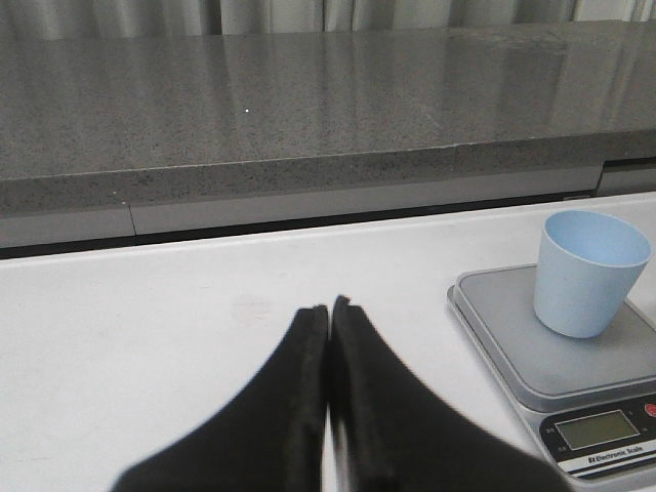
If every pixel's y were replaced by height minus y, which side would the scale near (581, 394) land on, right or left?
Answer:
right
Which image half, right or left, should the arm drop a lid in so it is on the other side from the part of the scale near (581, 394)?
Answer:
left
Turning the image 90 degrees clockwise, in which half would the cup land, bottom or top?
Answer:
bottom
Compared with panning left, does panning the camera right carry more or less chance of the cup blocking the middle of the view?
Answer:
more
